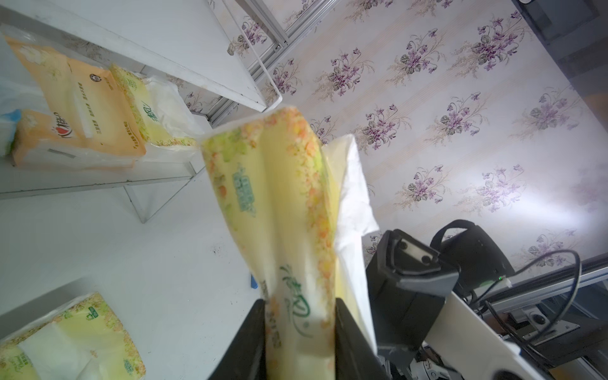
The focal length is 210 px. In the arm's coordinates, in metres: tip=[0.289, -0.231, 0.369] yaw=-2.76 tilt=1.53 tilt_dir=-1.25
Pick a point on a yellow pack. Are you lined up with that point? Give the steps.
Yellow pack: pixel (148, 108)
Where the gripper would land if lowered vertically: below the image
Offset right in the image ≈ -0.155 m
Offset up in the image ≈ 0.265 m
Image right, in the arm's axes = (cos(yaw), sin(yaw)) = (cos(-2.76), sin(-2.76)) = (-0.928, -0.372)
Image up, in the arm's axes = (-sin(yaw), cos(yaw)) = (0.372, -0.928)
Move = offset right × image right + offset up × image up = -0.155 × (-0.928, -0.372) + 0.265 × (0.372, -0.928) = (0.242, -0.188) m
New position = tip + move = (0.289, -0.231) + (0.242, -0.188) = (0.531, -0.419) m
Length of the move = √(0.242² + (-0.188)²) = 0.306 m
Lined up (within 0.02 m)? 0.306 ≥ 0.02, so no
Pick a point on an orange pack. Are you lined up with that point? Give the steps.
Orange pack: pixel (82, 108)
Where the gripper would land if lowered vertically: below the image
Offset right in the image ≈ -0.179 m
Offset up in the image ≈ 0.185 m
Image right, in the arm's axes = (cos(yaw), sin(yaw)) = (cos(-2.76), sin(-2.76)) = (-0.928, -0.372)
Image up, in the arm's axes = (-sin(yaw), cos(yaw)) = (0.372, -0.928)
Move = offset right × image right + offset up × image up = -0.179 × (-0.928, -0.372) + 0.185 × (0.372, -0.928) = (0.235, -0.105) m
New position = tip + move = (0.289, -0.231) + (0.235, -0.105) = (0.524, -0.336) m
Length of the move = √(0.235² + (-0.105)²) = 0.257 m
Lined up (within 0.02 m)? 0.257 ≥ 0.02, so no
